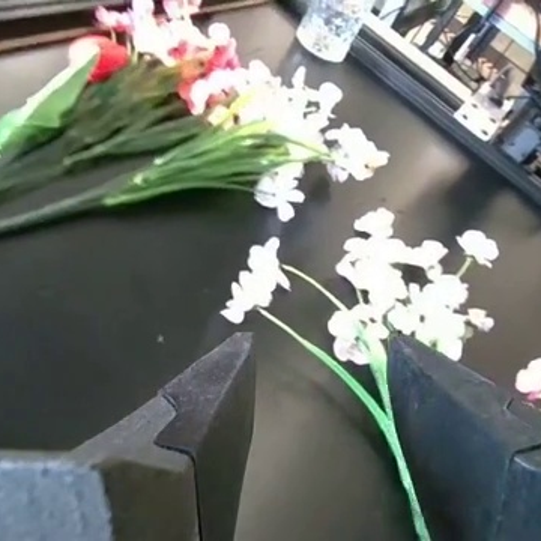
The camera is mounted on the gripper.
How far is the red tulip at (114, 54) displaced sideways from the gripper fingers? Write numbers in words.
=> Fourteen centimetres left
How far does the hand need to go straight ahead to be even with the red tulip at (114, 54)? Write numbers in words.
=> Thirty centimetres
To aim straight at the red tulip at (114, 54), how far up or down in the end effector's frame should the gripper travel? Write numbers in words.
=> Nine centimetres up
